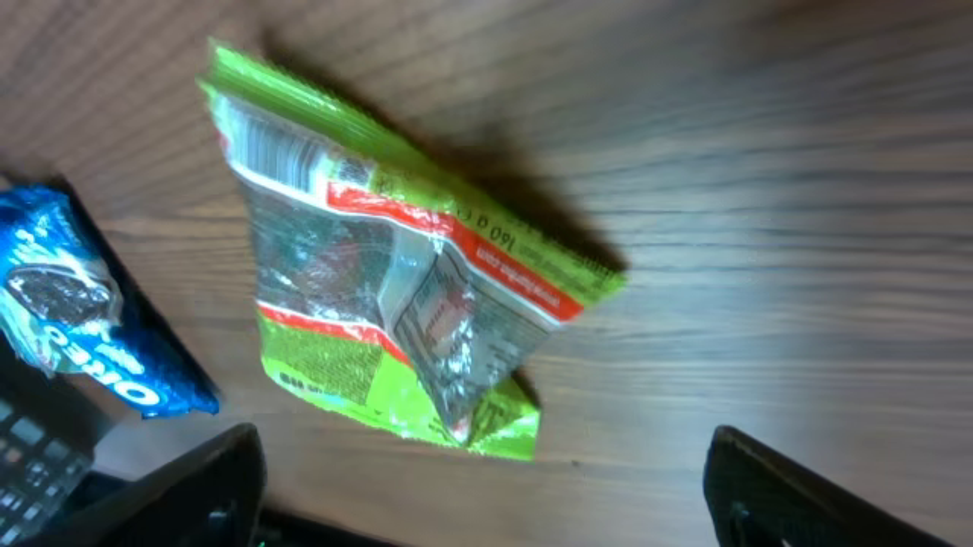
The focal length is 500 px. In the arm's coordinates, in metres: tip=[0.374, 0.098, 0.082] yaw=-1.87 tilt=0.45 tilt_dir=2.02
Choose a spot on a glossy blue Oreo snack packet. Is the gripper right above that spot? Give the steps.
Glossy blue Oreo snack packet: pixel (82, 325)
Going straight down, the gripper lands at: (576, 205)
Gap right in the picture ≈ -0.268 m
Gap up in the picture ≈ -0.123 m
Picture right, in the arm's axes = (cos(yaw), sin(yaw)) = (cos(-1.87), sin(-1.87)) = (-0.295, -0.956)
Picture up, in the arm's axes = (-sin(yaw), cos(yaw)) = (0.956, -0.295)
Move = gap right × picture right + gap up × picture up = -0.268 × (-0.295, -0.956) + (-0.123) × (0.956, -0.295) = (-0.039, 0.292) m
New position = tip + move = (0.374, 0.098) + (-0.039, 0.292) = (0.335, 0.390) m
Length of the move = √((-0.039)² + 0.292²) = 0.295 m
Lined up (within 0.02 m)? 0.295 ≥ 0.02, so no
